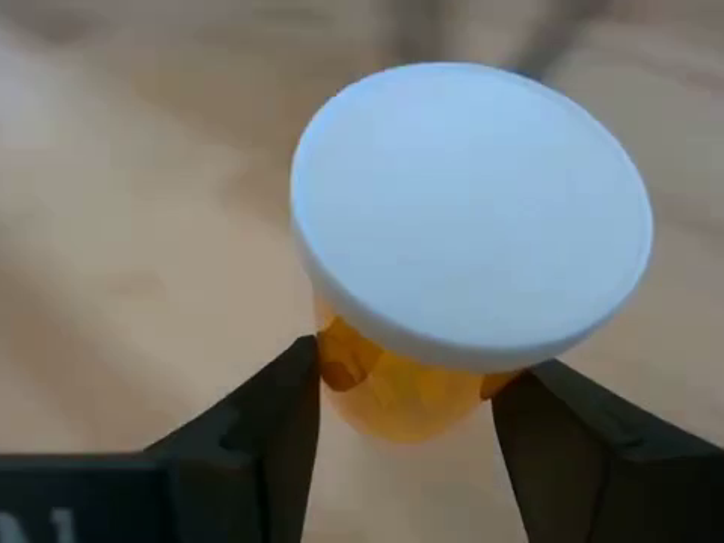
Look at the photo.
Teleop here, how wide is the white cap so I can set the jaws? A rough figure will do.
Answer: That'd be about 45mm.
How far away from the viewer does the white cap sit? A rough figure will do.
Answer: I'd say 60mm.
